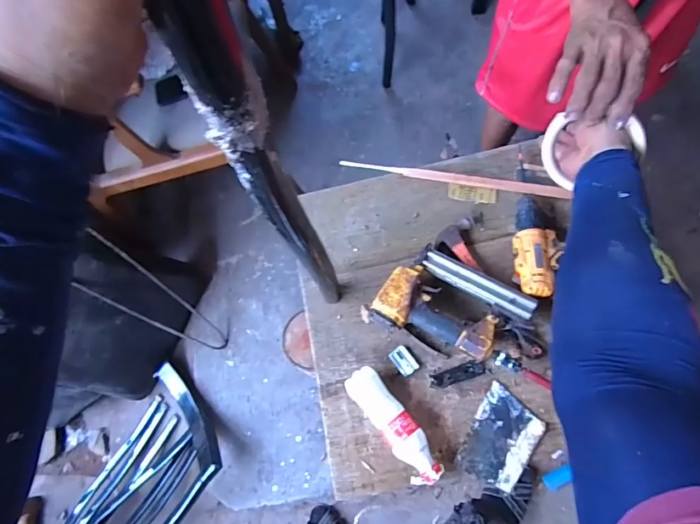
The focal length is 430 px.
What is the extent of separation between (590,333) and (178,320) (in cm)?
120.6

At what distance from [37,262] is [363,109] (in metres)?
1.477

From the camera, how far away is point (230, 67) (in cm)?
23.0

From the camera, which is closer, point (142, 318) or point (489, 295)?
point (489, 295)

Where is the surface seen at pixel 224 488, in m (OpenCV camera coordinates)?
(-0.345, 0.622, 1.171)

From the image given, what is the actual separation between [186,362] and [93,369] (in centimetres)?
24.7

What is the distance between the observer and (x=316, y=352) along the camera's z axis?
2.437ft

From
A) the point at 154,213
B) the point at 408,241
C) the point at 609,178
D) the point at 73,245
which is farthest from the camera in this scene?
the point at 154,213

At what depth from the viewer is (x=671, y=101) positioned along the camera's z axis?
4.184ft

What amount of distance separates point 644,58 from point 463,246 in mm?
406

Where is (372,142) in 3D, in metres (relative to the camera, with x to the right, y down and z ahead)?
(0.078, -0.419, 1.489)

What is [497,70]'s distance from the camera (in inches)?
34.43

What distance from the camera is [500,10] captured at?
821 millimetres

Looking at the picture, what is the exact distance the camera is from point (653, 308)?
0.294 meters

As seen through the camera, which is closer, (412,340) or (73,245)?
(73,245)

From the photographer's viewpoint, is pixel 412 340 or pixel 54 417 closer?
pixel 412 340

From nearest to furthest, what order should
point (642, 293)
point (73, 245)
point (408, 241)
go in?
1. point (73, 245)
2. point (642, 293)
3. point (408, 241)

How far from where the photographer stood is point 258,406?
48.07 inches

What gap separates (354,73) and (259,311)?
958mm

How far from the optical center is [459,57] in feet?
5.116

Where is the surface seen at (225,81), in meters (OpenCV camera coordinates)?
(-0.068, -0.098, 0.232)

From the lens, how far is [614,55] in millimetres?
408

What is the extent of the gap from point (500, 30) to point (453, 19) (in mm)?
921
